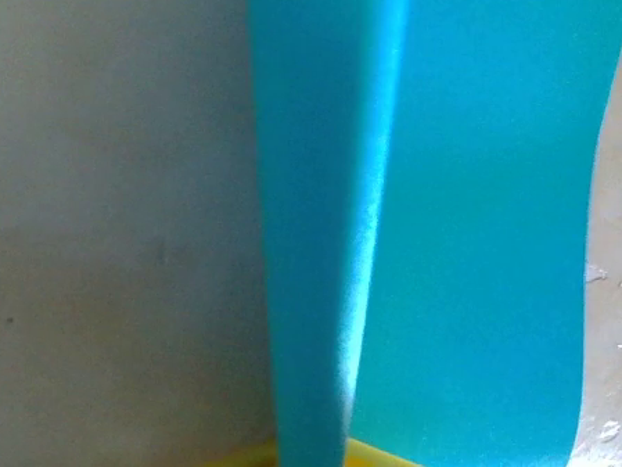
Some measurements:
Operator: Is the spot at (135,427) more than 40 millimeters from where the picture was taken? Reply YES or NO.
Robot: YES.
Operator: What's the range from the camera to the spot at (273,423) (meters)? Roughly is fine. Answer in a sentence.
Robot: The spot at (273,423) has a depth from the camera of 0.09 meters.
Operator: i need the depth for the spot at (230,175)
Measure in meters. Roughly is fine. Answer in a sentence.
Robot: In camera coordinates, the spot at (230,175) has a depth of 0.07 meters.
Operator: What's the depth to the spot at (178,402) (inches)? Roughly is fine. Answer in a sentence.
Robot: The camera sees the spot at (178,402) at a depth of 3 inches.
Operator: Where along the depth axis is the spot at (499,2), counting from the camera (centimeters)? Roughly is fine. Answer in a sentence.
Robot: The distance between the lens and the spot at (499,2) is 8 centimeters.
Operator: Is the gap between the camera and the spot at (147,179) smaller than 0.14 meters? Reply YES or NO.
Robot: YES.
